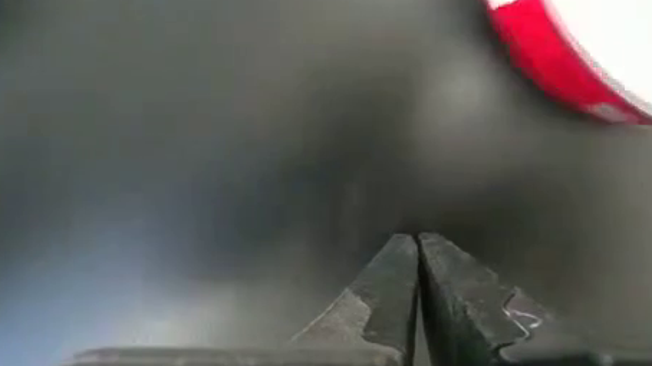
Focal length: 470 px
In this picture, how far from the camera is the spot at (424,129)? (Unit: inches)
4.0
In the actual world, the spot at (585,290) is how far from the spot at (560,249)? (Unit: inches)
0.5
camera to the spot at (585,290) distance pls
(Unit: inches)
4.1
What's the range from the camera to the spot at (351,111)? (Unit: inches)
4.0
